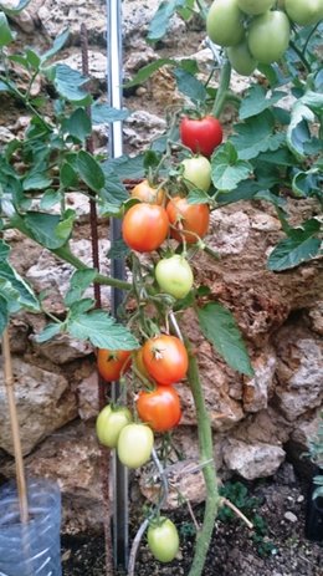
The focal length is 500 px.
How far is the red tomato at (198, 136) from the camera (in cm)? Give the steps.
Opposite edges: (180, 135), (222, 135)
True size: about 5.4 cm
Apparent size = 222 - 180 = 42 px
Depth = focal length * true size / apparent size = 500 * 5.4 / 42 = 64.3 cm
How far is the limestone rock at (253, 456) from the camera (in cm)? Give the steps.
Opposite edges: (222, 451), (284, 460)
True size: about 13.7 cm
Apparent size = sqrt((284 - 222)^2 + (460 - 451)^2) = 63 px
Depth = focal length * true size / apparent size = 500 * 13.7 / 63 = 108.7 cm
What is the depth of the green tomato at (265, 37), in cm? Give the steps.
Opposite edges: (269, 10), (269, 64)
True size: about 5.6 cm
Apparent size = 64 - 10 = 54 px
Depth = focal length * true size / apparent size = 500 * 5.6 / 54 = 51.9 cm
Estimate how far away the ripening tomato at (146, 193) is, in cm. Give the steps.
Opposite edges: (133, 187), (164, 202)
True size: about 4.1 cm
Apparent size = sqrt((164 - 133)^2 + (202 - 187)^2) = 34 px
Depth = focal length * true size / apparent size = 500 * 4.1 / 34 = 60.3 cm
